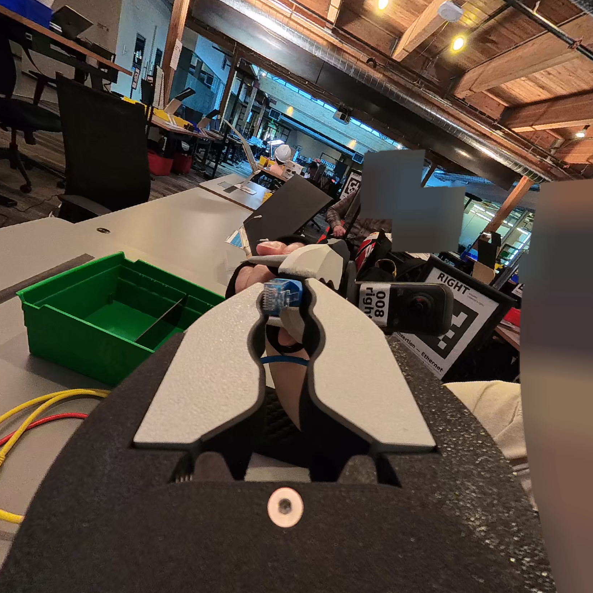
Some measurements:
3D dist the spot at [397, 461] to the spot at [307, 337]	2 in
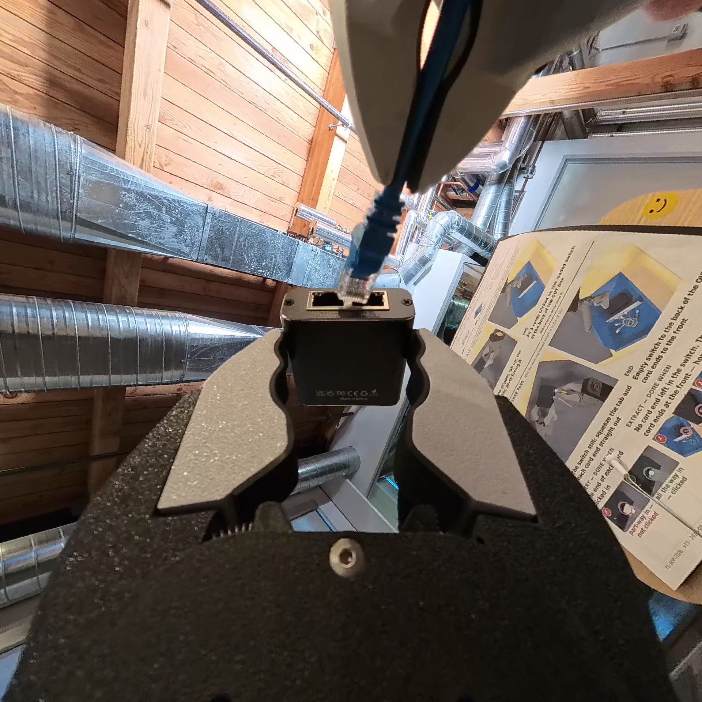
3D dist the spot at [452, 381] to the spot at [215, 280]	104 in
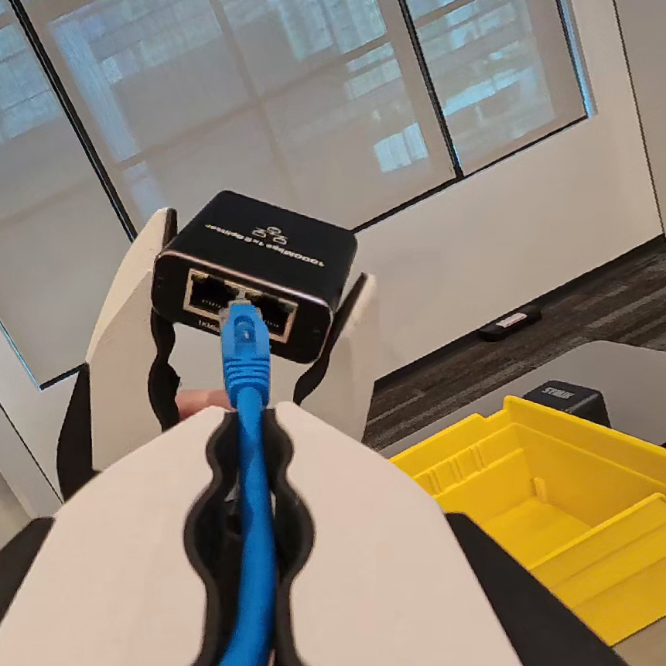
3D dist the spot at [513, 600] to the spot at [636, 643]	16 in
